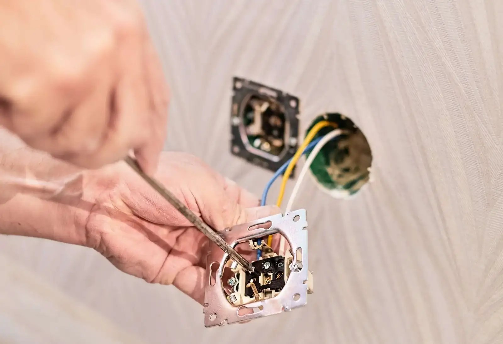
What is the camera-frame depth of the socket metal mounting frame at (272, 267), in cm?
48.3
